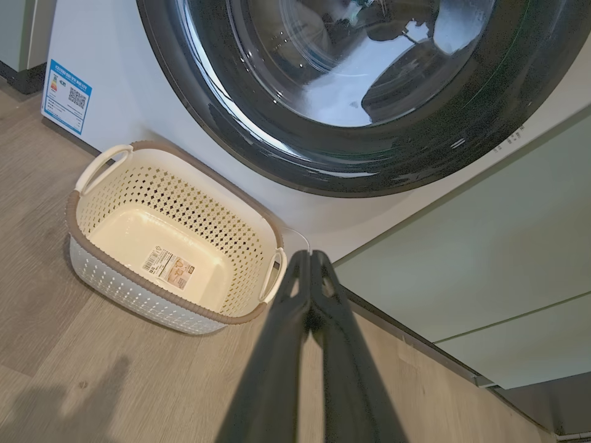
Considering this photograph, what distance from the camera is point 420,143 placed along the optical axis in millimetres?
394

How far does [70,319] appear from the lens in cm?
43.2

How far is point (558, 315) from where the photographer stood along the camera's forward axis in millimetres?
641

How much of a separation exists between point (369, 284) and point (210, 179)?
0.41 metres

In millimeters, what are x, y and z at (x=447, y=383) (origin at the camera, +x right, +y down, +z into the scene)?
(476, 509, 913)

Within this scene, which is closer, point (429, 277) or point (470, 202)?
point (470, 202)

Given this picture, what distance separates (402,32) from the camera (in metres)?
0.34

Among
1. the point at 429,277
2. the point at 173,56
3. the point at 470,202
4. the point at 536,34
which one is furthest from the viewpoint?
the point at 429,277

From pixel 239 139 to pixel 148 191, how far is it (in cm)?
22.7

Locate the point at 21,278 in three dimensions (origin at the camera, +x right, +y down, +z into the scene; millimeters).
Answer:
(-385, 80, 424)

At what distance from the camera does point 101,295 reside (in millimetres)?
472

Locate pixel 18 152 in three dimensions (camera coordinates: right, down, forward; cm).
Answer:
(-47.3, -11.7, 51.1)

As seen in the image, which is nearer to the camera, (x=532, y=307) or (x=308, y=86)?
(x=308, y=86)

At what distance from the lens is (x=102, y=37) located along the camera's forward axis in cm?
40.6

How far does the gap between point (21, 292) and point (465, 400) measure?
45.16 inches

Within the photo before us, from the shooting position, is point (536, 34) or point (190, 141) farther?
point (190, 141)

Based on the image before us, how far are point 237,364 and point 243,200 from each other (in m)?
0.29

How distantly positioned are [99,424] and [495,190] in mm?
650

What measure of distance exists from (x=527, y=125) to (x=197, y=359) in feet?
1.98

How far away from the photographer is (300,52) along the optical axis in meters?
0.39

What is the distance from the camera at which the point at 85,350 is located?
0.42 m

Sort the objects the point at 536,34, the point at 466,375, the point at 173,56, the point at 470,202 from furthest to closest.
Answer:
the point at 466,375 → the point at 470,202 → the point at 173,56 → the point at 536,34

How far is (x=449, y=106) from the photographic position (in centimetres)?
36.8
